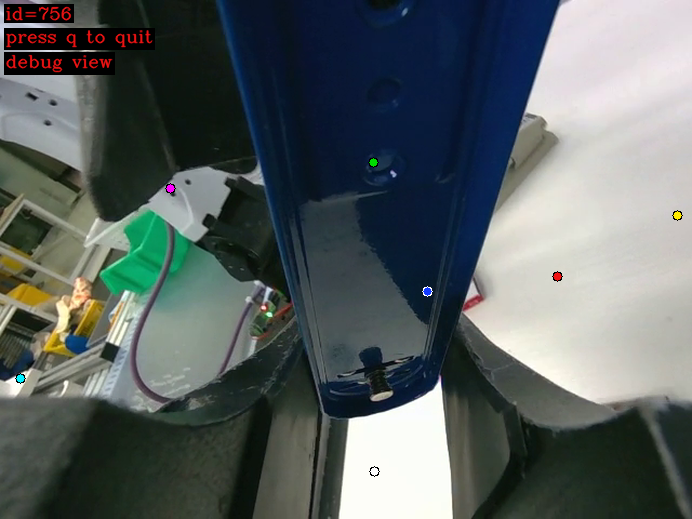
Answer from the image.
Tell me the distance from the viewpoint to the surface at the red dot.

35.3 centimetres.

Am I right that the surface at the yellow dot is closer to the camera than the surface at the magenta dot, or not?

Yes.

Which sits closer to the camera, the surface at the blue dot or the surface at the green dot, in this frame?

The surface at the green dot.

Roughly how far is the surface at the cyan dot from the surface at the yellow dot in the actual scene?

112.7 centimetres.

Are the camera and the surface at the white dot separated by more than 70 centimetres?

No.

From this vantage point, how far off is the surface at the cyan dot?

97.1 centimetres.

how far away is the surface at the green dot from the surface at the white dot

36.0 centimetres.

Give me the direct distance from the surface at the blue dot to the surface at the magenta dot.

41.3 centimetres.

